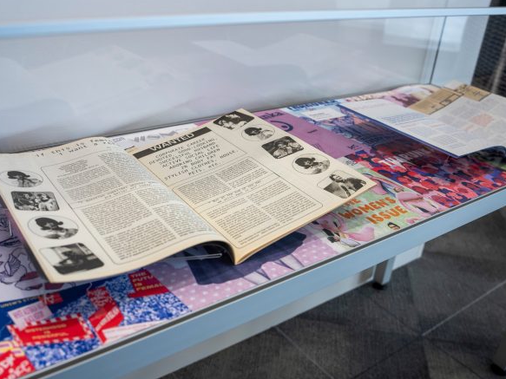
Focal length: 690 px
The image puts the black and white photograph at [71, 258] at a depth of 588mm.
